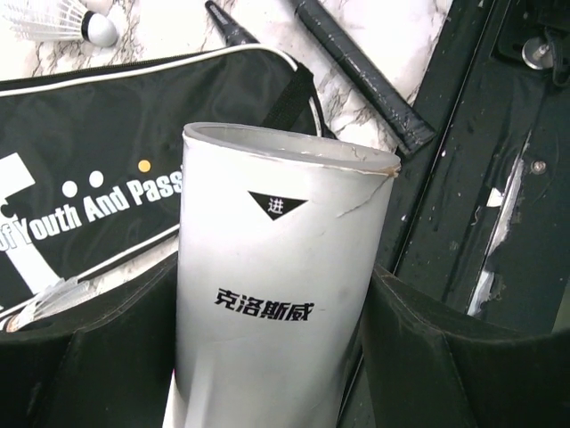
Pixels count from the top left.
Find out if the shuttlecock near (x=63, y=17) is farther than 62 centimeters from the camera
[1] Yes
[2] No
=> 2
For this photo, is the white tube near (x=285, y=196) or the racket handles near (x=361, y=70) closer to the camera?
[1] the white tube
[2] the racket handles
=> 1
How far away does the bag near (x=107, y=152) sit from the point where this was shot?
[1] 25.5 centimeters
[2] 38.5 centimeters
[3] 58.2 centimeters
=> 1
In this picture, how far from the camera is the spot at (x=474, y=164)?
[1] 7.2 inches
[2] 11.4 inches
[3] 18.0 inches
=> 2
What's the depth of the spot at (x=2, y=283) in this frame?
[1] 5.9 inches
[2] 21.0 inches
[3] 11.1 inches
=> 3
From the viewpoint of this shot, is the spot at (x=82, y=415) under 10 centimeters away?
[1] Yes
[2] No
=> 1
